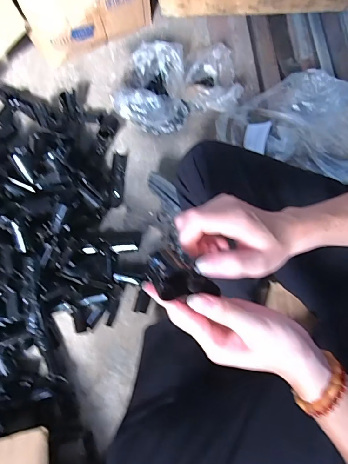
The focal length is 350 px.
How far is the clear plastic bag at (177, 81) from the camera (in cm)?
76.2
